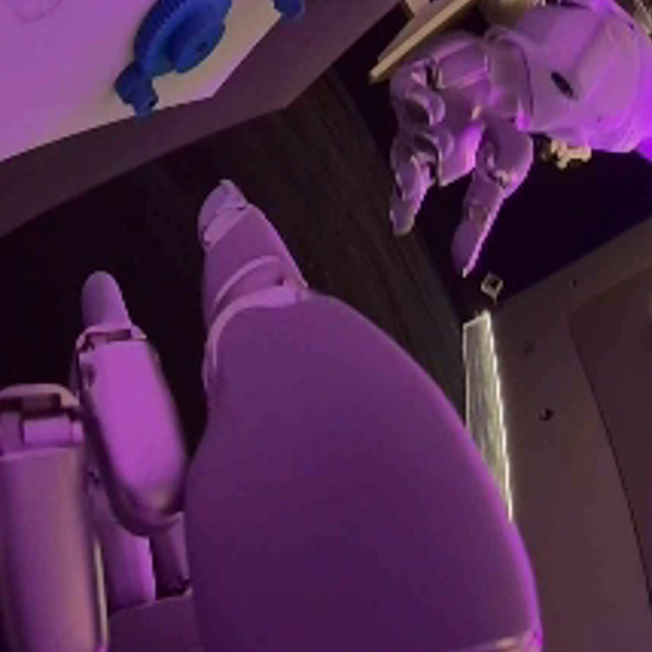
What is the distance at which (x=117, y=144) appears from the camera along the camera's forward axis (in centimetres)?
28.9

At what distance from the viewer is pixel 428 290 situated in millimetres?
2525

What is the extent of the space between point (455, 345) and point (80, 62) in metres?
2.74

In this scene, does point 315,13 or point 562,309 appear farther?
point 562,309

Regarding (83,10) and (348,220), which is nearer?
(83,10)

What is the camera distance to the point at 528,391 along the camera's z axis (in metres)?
2.28

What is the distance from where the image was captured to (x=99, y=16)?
13.8cm

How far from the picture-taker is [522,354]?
2.53 metres

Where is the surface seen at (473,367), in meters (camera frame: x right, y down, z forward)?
(0.998, 0.209, 2.718)

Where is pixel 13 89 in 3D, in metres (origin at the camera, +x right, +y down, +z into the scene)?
(-0.124, -0.083, 0.126)

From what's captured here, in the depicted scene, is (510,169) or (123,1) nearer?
(123,1)

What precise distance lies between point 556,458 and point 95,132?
2138 millimetres

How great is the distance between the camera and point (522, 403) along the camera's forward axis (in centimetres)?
223.5

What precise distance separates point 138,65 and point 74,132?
52 mm

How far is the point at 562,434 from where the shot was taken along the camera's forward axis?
1.92m

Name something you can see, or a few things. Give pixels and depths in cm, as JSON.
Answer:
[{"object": "gear", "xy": [181, 35], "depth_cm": 17.9}]

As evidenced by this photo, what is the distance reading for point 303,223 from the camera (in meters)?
1.24

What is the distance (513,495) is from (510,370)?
81.8cm
